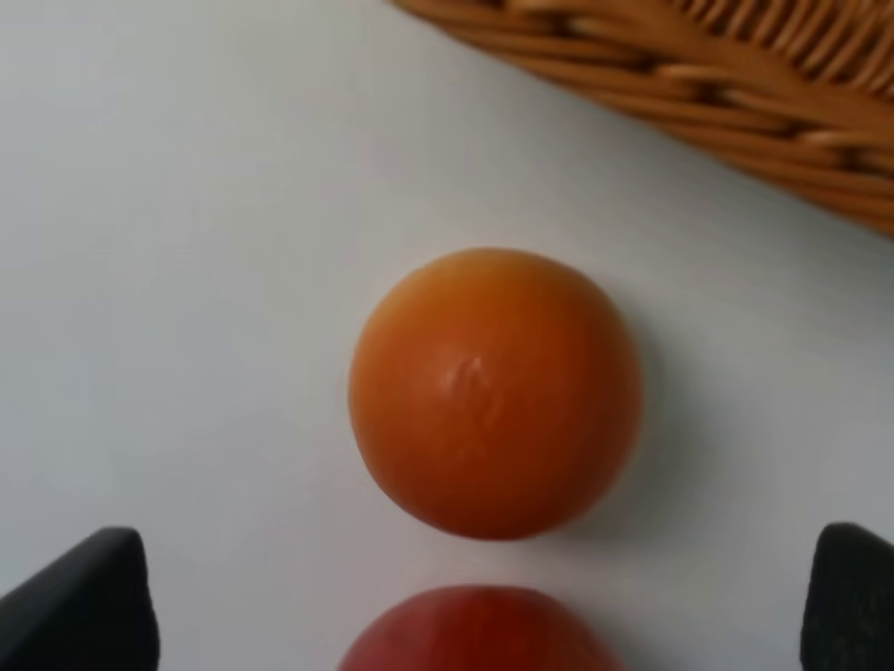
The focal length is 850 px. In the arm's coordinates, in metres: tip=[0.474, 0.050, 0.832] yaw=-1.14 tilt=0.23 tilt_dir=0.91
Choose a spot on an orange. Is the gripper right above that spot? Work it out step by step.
Orange: at (495, 390)
Spot straight below the gripper: (480, 435)
Gap right in the image ≈ 0.003 m
Gap up in the image ≈ 0.009 m
Image right, in the arm's axes = (cos(yaw), sin(yaw)) = (cos(-1.14), sin(-1.14)) = (0.418, -0.909)
Image up, in the arm's axes = (-sin(yaw), cos(yaw)) = (0.909, 0.418)
Move = gap right × image right + gap up × image up = 0.003 × (0.418, -0.909) + 0.009 × (0.909, 0.418) = (0.009, 0.001) m
New position = tip + move = (0.474, 0.050) + (0.009, 0.001) = (0.483, 0.051) m
Distance to move = √(0.009² + 0.001²) = 0.009 m
Lined up (within 0.02 m)? 0.009 < 0.02, so yes
